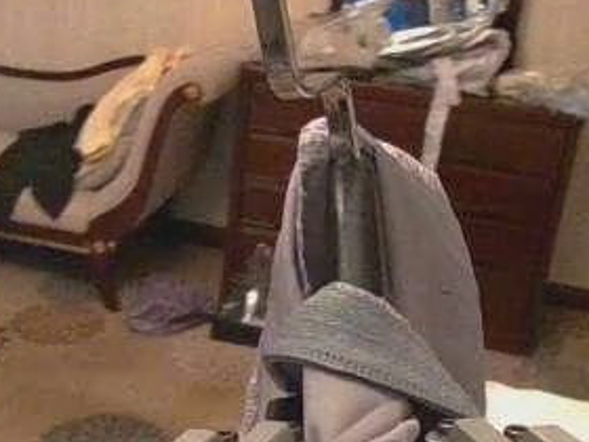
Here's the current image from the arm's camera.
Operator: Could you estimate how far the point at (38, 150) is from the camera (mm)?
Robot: Maybe 3031 millimeters.
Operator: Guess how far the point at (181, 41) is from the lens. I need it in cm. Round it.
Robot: Estimated at 342 centimeters.
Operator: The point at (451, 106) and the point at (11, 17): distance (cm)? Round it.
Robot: Just about 192 centimeters.
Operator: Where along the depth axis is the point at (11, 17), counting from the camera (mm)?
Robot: It's roughly 3511 millimeters from the lens.
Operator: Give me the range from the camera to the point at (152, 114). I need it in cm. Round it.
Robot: Roughly 272 centimeters from the viewpoint.
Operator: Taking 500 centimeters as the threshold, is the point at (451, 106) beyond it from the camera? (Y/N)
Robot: N
